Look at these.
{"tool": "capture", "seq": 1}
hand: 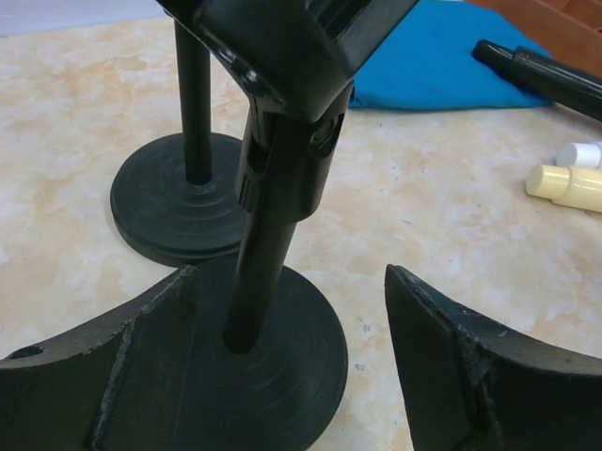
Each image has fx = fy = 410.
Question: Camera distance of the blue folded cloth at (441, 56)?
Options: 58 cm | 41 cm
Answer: 41 cm

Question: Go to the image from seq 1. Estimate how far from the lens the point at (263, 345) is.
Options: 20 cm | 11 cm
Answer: 20 cm

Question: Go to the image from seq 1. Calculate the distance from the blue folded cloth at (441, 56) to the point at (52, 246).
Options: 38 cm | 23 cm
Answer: 38 cm

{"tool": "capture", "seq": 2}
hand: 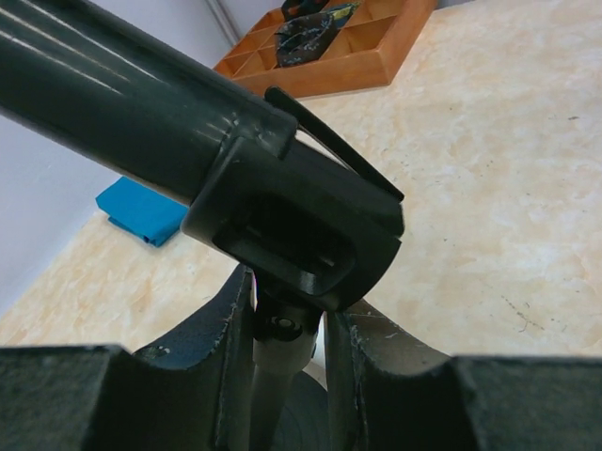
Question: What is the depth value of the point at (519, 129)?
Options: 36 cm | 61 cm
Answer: 36 cm

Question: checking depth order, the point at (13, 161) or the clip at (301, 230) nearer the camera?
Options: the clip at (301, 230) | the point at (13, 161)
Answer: the clip at (301, 230)

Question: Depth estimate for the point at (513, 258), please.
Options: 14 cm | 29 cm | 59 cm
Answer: 29 cm

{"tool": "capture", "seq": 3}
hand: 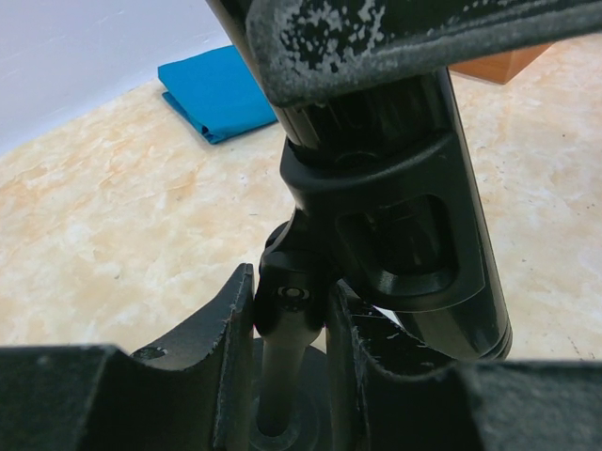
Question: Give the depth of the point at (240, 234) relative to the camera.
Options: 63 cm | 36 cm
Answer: 36 cm

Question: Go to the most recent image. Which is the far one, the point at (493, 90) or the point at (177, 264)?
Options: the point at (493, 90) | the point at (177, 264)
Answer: the point at (493, 90)

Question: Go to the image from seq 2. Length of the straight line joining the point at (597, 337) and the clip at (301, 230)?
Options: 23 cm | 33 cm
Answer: 23 cm

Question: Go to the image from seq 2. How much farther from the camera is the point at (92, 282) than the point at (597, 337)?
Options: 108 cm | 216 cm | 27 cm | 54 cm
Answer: 27 cm

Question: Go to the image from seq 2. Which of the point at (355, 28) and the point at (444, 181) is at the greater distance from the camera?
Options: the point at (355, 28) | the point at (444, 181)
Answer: the point at (355, 28)

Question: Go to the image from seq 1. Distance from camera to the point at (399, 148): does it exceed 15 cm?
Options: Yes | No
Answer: Yes

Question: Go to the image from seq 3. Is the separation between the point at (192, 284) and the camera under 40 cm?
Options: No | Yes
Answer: Yes

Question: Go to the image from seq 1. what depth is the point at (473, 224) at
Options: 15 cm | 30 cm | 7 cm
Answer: 30 cm

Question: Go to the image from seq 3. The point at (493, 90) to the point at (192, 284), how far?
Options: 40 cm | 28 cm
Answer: 40 cm

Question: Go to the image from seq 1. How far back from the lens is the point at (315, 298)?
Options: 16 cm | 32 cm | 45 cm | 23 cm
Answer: 23 cm

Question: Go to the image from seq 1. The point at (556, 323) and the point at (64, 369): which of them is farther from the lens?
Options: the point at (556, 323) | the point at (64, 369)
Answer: the point at (556, 323)

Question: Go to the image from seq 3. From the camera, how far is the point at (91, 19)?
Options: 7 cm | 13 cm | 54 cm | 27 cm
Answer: 54 cm

